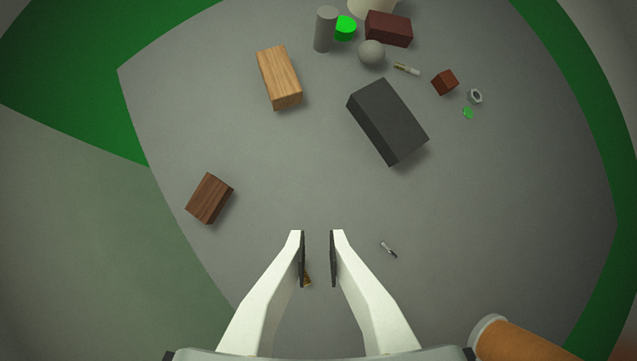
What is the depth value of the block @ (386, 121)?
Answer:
11.9 in
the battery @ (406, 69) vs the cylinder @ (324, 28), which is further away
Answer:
The battery
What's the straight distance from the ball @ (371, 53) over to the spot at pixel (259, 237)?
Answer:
11.6 in
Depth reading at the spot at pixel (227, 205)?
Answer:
12.1 in
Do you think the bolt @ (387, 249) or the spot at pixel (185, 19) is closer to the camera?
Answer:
The bolt @ (387, 249)
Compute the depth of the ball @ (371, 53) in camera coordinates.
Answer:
12.5 in
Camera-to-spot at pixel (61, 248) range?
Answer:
8.6 in
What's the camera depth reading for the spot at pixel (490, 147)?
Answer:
14.1 in
